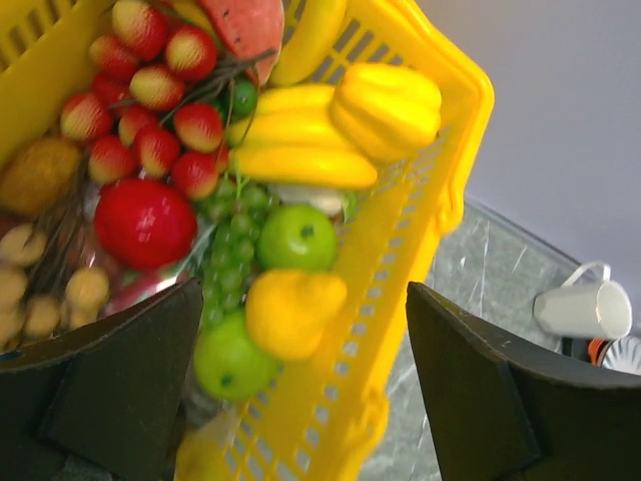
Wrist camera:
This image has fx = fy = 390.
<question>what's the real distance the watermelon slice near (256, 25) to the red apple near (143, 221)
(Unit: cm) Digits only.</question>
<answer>19.0</answer>
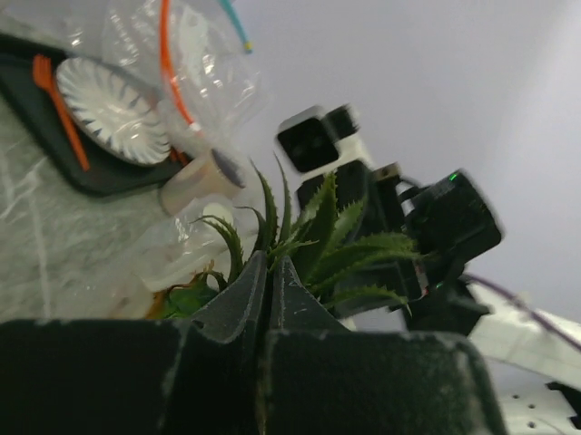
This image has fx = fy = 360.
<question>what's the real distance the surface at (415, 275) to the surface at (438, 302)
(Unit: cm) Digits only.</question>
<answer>10.5</answer>
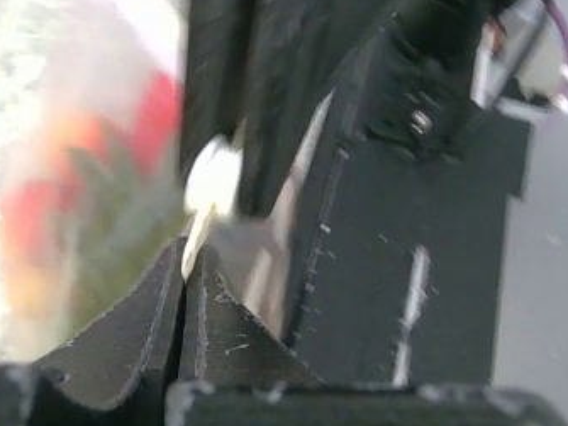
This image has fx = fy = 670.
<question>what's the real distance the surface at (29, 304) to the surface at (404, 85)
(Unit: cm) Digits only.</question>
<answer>29.1</answer>
